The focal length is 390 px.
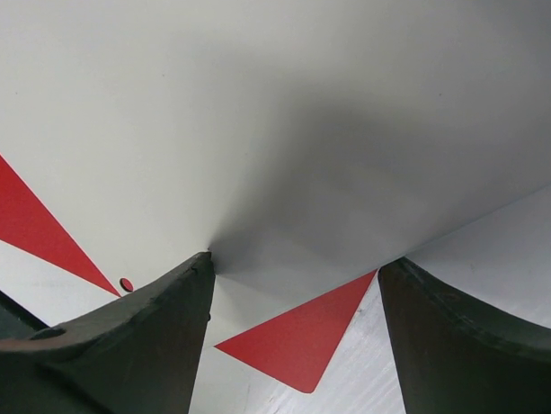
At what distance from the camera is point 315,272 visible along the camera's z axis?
0.532 feet

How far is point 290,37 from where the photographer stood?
0.122 meters

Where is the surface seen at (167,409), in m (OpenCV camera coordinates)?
(-0.027, 0.050, 0.097)

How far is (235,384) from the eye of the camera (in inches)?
8.93

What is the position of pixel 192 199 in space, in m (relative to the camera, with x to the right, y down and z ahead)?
(-0.035, -0.003, 0.169)

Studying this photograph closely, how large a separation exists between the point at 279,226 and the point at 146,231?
2.92 inches

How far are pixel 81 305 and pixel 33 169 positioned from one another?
0.332 ft

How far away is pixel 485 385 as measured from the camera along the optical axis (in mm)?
62

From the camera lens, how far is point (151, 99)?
15.4cm

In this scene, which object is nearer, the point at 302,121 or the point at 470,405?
the point at 470,405

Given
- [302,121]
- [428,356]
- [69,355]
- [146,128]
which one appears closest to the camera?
[69,355]

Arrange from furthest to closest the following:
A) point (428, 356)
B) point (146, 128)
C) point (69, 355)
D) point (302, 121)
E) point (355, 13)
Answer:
point (146, 128) → point (302, 121) → point (355, 13) → point (428, 356) → point (69, 355)

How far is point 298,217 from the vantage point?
0.498ft

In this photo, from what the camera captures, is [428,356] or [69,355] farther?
[428,356]

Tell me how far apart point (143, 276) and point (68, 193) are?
58 mm

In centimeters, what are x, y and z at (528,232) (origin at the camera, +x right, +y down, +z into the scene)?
(8.1, 0.8, 11.9)

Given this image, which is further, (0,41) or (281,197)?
(0,41)

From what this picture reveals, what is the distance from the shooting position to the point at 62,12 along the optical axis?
0.510 feet

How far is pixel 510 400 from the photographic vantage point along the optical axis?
0.056 metres

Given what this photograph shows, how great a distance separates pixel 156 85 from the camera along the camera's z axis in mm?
151

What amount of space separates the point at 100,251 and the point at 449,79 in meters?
0.199

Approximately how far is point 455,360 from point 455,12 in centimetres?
8.9

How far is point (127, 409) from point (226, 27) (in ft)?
0.368
